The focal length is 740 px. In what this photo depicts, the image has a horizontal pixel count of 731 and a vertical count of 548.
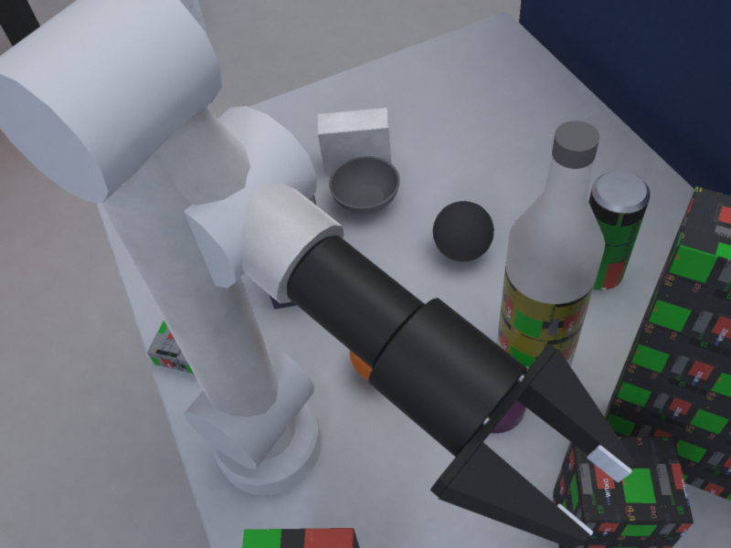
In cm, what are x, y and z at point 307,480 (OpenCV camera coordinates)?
(-5.4, 19.4, 69.0)

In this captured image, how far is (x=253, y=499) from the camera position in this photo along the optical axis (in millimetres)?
684

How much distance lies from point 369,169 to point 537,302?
353 millimetres

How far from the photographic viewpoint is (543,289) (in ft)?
1.947

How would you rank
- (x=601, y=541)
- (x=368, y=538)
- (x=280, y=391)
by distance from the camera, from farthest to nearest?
(x=368, y=538) → (x=280, y=391) → (x=601, y=541)

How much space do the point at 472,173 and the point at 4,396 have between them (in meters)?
1.203

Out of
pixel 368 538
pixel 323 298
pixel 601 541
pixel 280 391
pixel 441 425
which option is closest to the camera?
pixel 441 425

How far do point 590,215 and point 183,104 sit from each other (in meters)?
0.333

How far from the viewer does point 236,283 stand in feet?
1.602

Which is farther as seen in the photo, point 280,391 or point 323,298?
point 280,391

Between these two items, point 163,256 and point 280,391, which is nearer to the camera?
point 163,256

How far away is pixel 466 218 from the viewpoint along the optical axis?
77.6cm

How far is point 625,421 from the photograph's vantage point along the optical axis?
624 millimetres

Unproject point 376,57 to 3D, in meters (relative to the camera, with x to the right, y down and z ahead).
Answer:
(0.034, -0.637, 2.164)

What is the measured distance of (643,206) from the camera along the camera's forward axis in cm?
68.3

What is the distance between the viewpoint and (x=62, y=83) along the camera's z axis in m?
0.315

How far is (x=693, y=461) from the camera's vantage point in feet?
2.045

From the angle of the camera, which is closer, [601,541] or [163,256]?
[163,256]

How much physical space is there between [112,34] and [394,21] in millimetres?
2050

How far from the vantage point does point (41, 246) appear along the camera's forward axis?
183.6cm

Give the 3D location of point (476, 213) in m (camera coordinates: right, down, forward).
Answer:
(0.118, -0.064, 0.782)

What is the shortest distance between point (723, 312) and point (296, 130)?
637 mm

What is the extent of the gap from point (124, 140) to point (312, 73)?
1.885 metres
